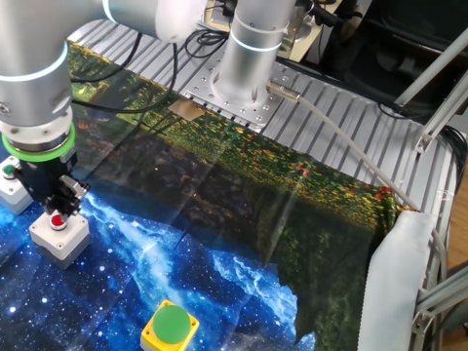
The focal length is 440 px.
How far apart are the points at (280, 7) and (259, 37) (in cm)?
8.1
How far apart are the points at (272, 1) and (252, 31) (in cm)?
8.3
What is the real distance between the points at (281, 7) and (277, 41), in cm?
9.5
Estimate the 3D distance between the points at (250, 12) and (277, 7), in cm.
5.9
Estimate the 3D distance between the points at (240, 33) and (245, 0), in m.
0.076
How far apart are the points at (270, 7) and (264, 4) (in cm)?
1.4
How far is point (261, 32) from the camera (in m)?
0.982
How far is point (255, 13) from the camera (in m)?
0.952
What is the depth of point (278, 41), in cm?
101.9
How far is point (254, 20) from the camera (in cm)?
96.6
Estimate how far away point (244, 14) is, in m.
0.974
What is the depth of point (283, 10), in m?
0.943
